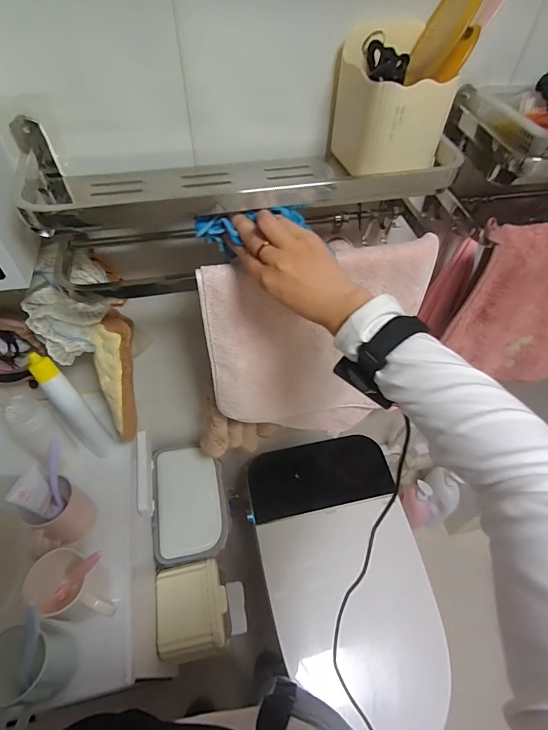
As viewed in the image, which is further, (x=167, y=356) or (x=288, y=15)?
(x=167, y=356)

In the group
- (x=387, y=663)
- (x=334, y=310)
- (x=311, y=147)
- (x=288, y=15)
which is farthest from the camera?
(x=387, y=663)

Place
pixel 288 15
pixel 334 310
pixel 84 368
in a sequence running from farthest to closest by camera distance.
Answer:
pixel 84 368 > pixel 288 15 > pixel 334 310

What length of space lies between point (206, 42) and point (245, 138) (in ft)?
0.326

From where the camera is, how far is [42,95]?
39.8 cm

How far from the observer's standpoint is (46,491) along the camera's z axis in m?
0.565

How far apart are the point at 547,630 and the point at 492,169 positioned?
461mm

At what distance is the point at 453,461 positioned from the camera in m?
0.305

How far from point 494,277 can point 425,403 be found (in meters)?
0.305

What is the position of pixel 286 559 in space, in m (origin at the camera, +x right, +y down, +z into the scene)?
(0.030, 0.460, 0.921)

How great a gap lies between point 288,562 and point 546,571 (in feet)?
2.617

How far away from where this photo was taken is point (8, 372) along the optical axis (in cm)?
65.6

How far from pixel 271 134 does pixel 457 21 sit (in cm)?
21.4

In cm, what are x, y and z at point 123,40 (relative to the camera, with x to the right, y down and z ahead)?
(-14.9, -32.1, 38.5)

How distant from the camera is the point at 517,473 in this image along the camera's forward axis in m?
0.270

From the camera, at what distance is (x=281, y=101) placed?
0.462m

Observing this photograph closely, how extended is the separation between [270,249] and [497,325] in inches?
16.73

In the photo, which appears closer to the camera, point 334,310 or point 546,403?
point 334,310

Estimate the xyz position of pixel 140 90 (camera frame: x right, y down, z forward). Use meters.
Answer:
(-0.144, -0.295, 0.418)

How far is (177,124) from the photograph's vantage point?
0.444 meters

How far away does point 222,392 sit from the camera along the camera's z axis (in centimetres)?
59.9

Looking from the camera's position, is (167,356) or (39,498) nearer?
(39,498)

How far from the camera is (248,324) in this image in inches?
19.42
